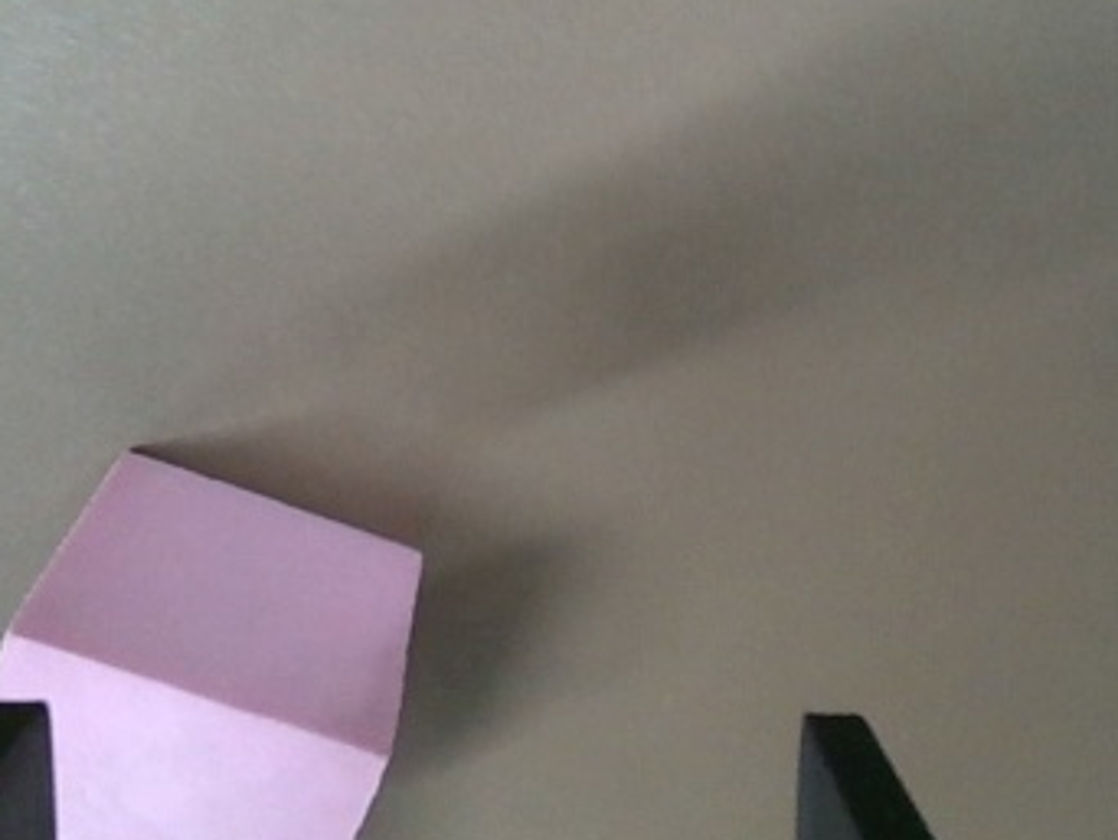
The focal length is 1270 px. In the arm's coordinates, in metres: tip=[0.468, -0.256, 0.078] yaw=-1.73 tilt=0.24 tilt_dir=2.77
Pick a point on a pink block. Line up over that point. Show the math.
Pink block: pixel (220, 723)
Going straight down, the gripper lands at: (474, 480)
Offset right in the image ≈ -0.035 m
Offset up in the image ≈ -0.013 m
Image right, in the arm's axes = (cos(yaw), sin(yaw)) = (cos(-1.73), sin(-1.73)) = (-0.159, -0.987)
Image up, in the arm's axes = (-sin(yaw), cos(yaw)) = (0.987, -0.159)
Move = offset right × image right + offset up × image up = -0.035 × (-0.159, -0.987) + (-0.013) × (0.987, -0.159) = (-0.007, 0.037) m
Target = tip + move = (0.468, -0.256) + (-0.007, 0.037) = (0.461, -0.219) m
Length of the move = √((-0.007)² + 0.037²) = 0.038 m
Lined up before moving (within 0.02 m)? 0.038 ≥ 0.02, so no
